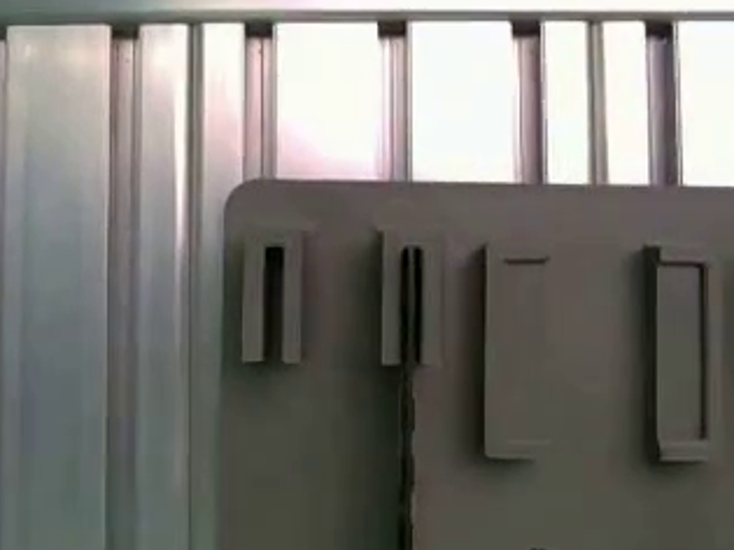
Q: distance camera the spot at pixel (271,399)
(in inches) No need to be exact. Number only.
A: 10
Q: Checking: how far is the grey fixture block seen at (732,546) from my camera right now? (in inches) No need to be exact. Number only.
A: 10
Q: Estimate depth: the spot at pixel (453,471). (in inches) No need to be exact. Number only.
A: 10
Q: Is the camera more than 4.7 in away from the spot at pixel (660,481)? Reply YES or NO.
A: YES
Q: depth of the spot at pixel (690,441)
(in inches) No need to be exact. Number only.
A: 10
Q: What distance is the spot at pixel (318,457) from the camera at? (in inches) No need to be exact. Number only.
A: 10
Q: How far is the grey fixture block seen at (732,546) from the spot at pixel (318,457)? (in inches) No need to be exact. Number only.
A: 5
